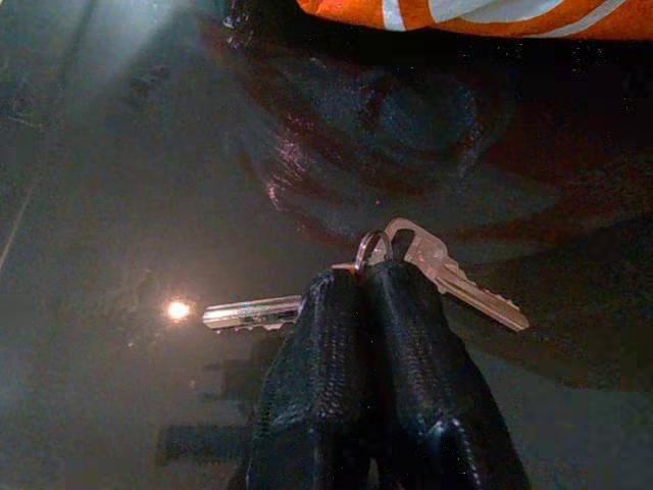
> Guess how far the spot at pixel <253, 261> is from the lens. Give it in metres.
0.157m.
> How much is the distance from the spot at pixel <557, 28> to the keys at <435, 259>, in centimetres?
10.4cm.
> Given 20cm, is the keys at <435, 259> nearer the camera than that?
Yes.
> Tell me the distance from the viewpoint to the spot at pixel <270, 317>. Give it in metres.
0.123m.
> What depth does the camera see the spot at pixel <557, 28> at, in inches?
6.2in.
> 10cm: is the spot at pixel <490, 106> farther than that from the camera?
Yes.
